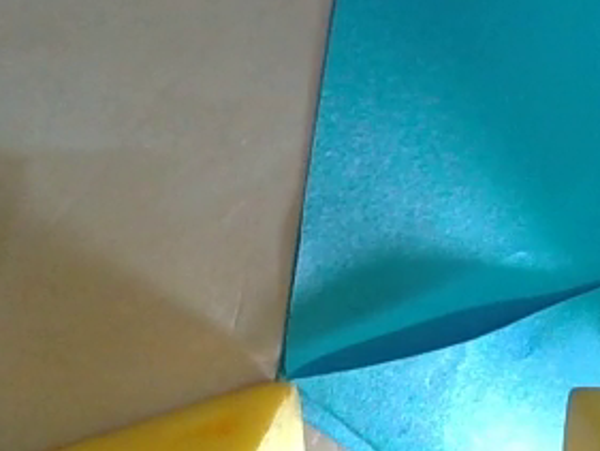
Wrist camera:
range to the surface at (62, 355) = 3.0 in
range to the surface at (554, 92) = 3.9 in
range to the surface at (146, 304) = 3.1 in
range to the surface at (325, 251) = 3.5 in
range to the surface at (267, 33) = 2.8 in
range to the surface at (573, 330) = 5.2 in
